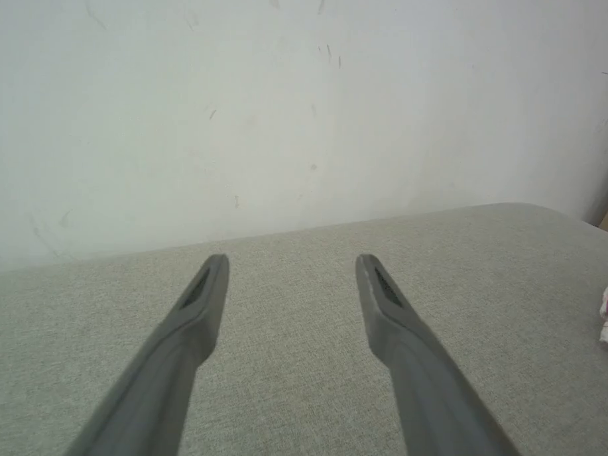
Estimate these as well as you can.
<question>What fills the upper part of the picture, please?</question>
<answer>It is a white wall with some small dark scuff marks on it.</answer>
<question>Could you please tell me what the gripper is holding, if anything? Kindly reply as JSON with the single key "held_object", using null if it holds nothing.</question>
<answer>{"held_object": null}</answer>
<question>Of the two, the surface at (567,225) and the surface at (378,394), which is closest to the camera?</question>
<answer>the surface at (378,394)</answer>
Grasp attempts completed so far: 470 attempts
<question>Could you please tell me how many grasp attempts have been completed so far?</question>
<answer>So far, 470 grasp attempts have been completed.</answer>
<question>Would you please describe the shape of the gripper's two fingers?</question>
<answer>They are long and narrow, tapering towards blunt tips.</answer>
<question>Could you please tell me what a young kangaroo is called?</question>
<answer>A young kangaroo is called a joey.</answer>
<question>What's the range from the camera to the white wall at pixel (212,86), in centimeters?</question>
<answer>40.2 cm</answer>
